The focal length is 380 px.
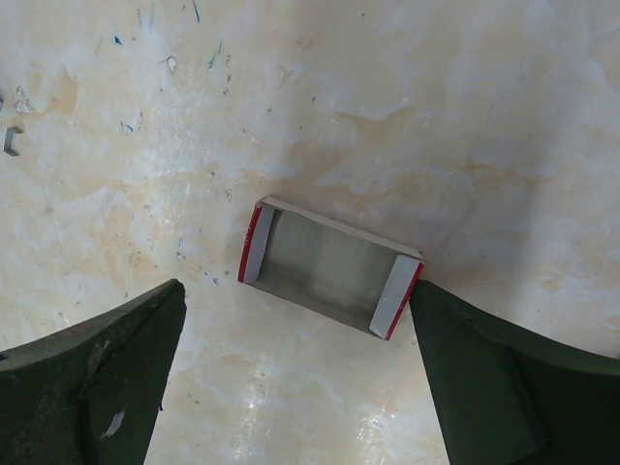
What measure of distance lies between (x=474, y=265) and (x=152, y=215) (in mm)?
140

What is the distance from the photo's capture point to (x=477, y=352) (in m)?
0.094

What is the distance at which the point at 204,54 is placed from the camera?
146 mm

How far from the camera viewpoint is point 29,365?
2.64 inches

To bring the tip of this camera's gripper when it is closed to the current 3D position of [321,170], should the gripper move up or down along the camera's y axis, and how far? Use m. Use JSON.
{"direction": "up", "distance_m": 0.045}

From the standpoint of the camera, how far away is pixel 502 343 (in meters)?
0.084

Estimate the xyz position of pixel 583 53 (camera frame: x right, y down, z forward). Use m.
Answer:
(0.084, -0.056, 0.115)

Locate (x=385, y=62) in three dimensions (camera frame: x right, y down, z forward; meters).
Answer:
(0.026, -0.060, 0.130)

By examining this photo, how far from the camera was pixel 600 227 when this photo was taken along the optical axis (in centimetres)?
12.8

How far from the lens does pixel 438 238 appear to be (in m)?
0.144

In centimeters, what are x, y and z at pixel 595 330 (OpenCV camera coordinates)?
(10.5, 3.5, 13.8)

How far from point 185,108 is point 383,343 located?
129 millimetres

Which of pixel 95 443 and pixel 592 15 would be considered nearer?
pixel 95 443

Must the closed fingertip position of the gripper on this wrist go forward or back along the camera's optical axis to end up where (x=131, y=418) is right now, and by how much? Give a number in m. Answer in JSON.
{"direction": "back", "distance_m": 0.048}

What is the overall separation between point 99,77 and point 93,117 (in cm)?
1.8

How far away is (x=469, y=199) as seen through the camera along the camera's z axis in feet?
0.448

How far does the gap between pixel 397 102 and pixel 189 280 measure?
121 mm

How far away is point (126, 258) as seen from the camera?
0.186m

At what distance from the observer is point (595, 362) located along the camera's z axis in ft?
0.232

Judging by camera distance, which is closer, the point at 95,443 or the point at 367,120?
the point at 95,443

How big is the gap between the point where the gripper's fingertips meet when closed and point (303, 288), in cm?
1.6

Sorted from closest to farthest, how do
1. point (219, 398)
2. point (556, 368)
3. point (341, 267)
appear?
point (556, 368)
point (341, 267)
point (219, 398)

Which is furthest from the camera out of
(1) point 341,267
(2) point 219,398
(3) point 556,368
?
(2) point 219,398

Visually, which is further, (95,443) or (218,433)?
(218,433)

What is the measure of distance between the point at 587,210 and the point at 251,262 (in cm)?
12.5

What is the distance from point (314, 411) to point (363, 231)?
0.095 m

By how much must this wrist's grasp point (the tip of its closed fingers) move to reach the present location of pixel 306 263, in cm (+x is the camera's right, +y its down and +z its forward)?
(0.2, -0.9, 1.2)
